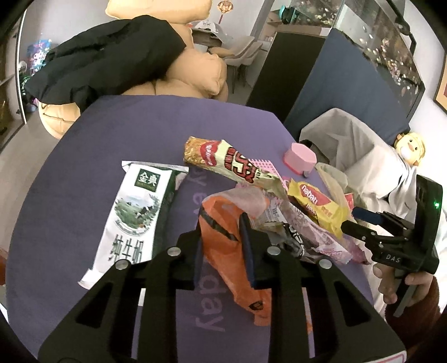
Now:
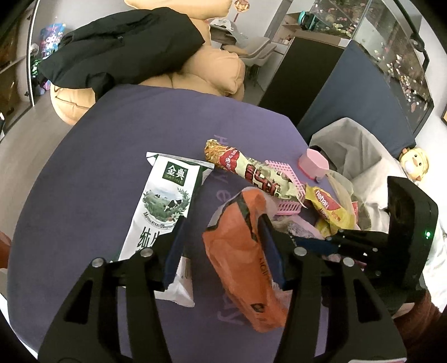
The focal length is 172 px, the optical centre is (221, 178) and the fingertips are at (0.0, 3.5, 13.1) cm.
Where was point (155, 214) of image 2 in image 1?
[127, 222]
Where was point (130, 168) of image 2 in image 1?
[108, 176]
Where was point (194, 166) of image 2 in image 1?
[166, 171]
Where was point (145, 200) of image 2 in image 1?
[116, 208]
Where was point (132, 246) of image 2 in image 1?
[104, 254]
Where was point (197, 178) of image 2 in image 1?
[169, 183]
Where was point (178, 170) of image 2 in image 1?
[150, 176]
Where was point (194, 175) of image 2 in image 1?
[165, 181]
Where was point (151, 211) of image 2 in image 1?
[122, 219]
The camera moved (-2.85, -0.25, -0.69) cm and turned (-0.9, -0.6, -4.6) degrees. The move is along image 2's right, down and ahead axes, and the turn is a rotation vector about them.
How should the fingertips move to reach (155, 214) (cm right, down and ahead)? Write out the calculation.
In image 1: (127, 222)
Lens distortion: too large to triangulate
Estimated depth: about 14.8 cm
Right of the camera: about -6.1 cm
Down from the camera: about 3.3 cm
From the fingertips = (right, down, depth) - fingertips = (-6.1, 3.3, 14.8) - (0.0, 3.5, 13.1) = (-6.1, -0.2, 1.7) cm
Would closing now pinch that exact spot? no
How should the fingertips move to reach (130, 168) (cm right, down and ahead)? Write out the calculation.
In image 1: (108, 176)
Lens distortion: too large to triangulate
Estimated depth: about 20.5 cm
Right of the camera: about -12.1 cm
Down from the camera: about -1.4 cm
From the fingertips = (right, down, depth) - fingertips = (-12.1, -1.4, 20.5) - (0.0, 3.5, 13.1) = (-12.1, -4.9, 7.4) cm
Would closing now pinch that exact spot? no
